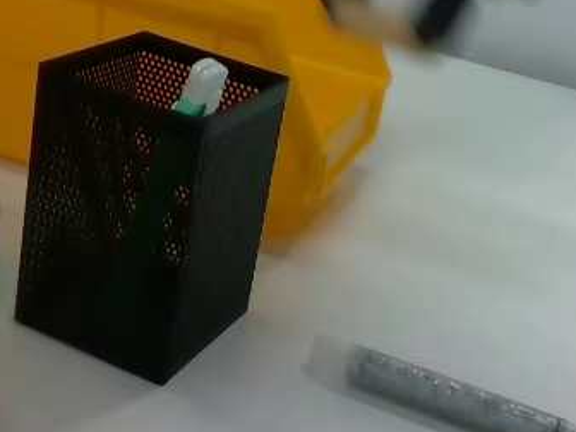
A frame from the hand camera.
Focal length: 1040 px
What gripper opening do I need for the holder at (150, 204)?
About 9.6 centimeters across.
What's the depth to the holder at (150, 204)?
37.6 centimeters from the camera.
